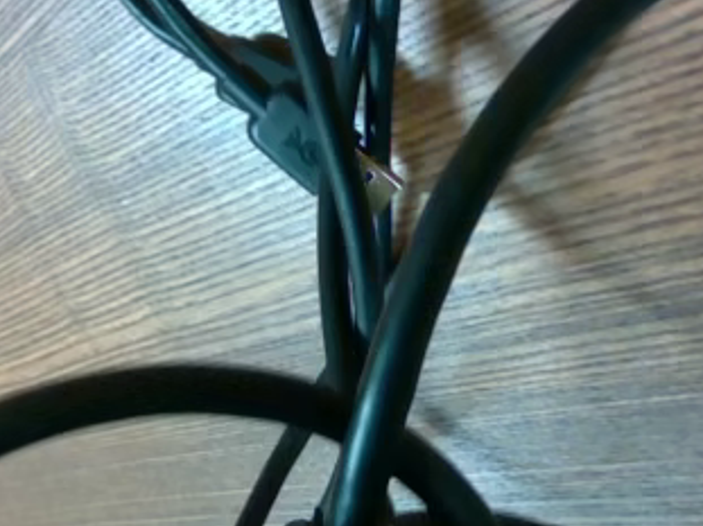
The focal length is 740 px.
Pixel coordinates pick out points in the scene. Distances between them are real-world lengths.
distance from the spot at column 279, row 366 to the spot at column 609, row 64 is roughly 11.4 cm
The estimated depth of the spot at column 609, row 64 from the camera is 13.3 cm.
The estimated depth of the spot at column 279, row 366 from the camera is 20.1 cm.
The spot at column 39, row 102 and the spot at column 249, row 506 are 13.5 cm apart.
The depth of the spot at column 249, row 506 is 21.7 cm.
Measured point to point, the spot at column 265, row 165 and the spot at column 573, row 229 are 7.5 cm apart.
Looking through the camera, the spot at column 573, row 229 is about 14.6 cm away.
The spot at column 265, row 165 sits 18.0 cm from the camera.
